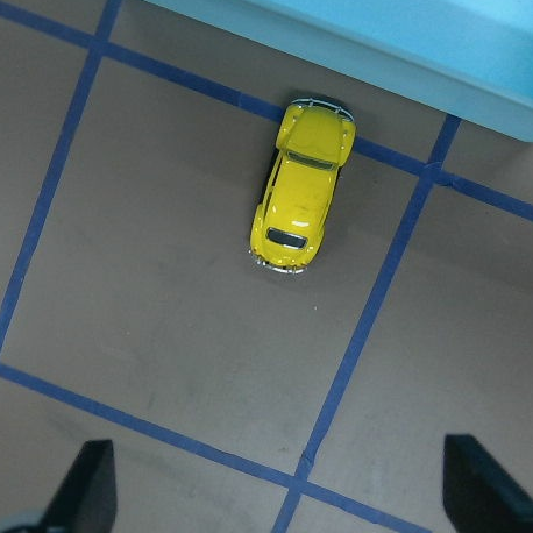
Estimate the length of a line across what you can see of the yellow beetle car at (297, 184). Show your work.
True size ≈ 4.2 cm
Edge pixels: (269, 175), (332, 196)
Apparent size = √((332 − 269)² + (196 − 175)²) = 66 px
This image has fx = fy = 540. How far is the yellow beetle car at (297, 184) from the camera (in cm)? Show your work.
Depth = focal length × true size / apparent size = 540 × 4.2 / 66 = 34.4 cm
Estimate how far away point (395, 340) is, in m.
0.38
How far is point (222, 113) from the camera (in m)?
0.37
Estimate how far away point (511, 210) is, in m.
0.37
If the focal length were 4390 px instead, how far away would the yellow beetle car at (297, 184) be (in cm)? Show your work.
Depth = focal length × true size / apparent size = 4390 × 4.2 / 66 = 279.4 cm
